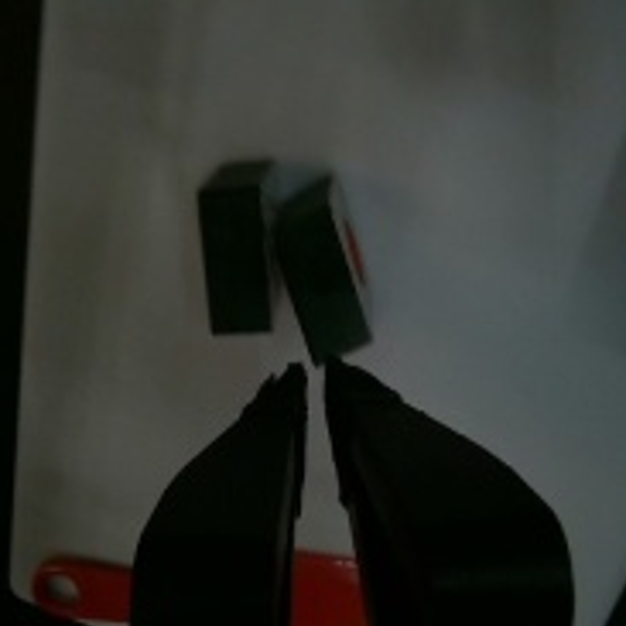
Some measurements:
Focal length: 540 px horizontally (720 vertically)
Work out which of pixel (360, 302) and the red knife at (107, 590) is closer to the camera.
pixel (360, 302)

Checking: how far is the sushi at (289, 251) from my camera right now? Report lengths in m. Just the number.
0.184

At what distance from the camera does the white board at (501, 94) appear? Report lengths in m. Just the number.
0.185

